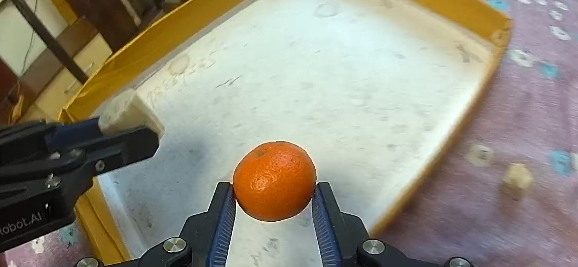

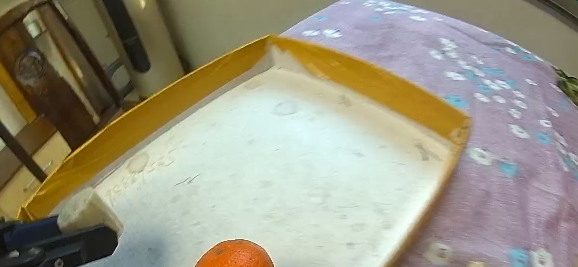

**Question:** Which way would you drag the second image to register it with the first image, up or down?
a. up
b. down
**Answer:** a.

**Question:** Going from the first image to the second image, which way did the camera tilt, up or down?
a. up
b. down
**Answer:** a.

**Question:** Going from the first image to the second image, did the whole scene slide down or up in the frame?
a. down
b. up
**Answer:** a.

